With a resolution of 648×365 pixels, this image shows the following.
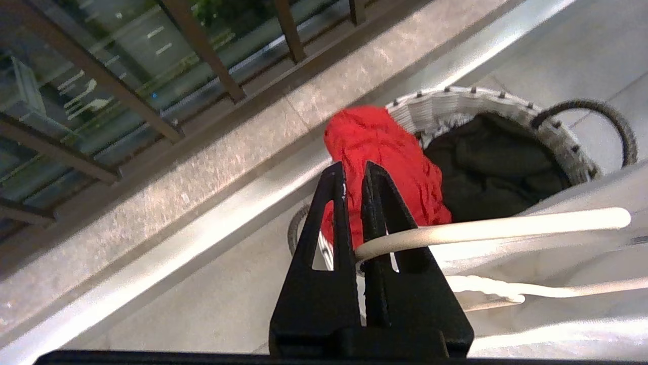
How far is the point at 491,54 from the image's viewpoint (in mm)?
789

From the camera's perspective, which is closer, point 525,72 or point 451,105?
point 451,105

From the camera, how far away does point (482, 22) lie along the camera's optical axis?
62.9 cm

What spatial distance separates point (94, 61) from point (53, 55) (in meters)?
0.043

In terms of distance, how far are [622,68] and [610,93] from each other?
78 millimetres

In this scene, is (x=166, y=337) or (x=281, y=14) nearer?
(x=281, y=14)

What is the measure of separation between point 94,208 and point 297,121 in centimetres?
38.7

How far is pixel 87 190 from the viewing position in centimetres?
56.8

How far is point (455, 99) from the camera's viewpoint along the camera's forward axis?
1.685ft

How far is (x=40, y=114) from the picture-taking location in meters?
0.439

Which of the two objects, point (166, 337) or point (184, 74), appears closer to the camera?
point (184, 74)

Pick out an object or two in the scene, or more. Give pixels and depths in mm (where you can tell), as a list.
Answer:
- red cloth (385, 151): 455 mm
- laundry basket (486, 104): 498 mm
- black garment (493, 167): 461 mm
- hanger (496, 228)

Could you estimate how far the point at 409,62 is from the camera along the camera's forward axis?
60.9 centimetres

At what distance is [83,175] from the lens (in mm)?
562

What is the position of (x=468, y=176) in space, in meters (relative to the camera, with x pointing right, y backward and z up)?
(0.210, -0.479, 0.014)

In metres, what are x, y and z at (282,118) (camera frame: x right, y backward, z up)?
(-0.078, -0.610, 0.125)

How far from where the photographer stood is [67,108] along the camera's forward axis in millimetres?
456

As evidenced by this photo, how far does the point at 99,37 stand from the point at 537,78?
0.936m
